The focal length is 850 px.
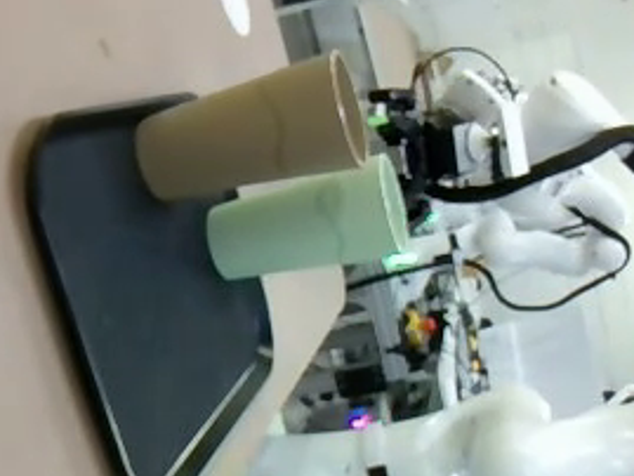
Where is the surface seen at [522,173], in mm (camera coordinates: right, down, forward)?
(221, -72, 912)

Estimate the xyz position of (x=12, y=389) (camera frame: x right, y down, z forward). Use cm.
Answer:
(-15.6, 7.6, 41.9)

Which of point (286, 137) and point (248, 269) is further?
point (248, 269)

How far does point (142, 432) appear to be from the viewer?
21.20 inches

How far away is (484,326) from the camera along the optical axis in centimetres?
286.2

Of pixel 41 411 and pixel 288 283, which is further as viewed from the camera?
pixel 288 283

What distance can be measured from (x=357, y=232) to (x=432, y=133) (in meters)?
0.253

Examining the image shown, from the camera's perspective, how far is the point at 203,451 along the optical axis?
1.985 ft

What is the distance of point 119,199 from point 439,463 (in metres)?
0.604

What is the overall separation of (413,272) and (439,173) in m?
1.655

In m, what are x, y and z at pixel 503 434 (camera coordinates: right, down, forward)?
(0.221, 0.226, 0.977)

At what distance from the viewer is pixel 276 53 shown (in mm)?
1132

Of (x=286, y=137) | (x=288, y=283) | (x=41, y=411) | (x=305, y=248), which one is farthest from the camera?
(x=288, y=283)

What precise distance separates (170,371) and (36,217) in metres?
0.181

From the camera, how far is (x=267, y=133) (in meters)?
0.591

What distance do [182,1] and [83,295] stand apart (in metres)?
0.404

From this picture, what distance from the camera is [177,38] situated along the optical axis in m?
0.775

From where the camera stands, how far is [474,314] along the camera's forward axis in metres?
2.958

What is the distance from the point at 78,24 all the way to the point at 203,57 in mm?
254

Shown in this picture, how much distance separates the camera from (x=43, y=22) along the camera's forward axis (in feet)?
1.753

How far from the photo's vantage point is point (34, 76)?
1.670 feet

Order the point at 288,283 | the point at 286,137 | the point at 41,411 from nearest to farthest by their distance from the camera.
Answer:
the point at 41,411
the point at 286,137
the point at 288,283
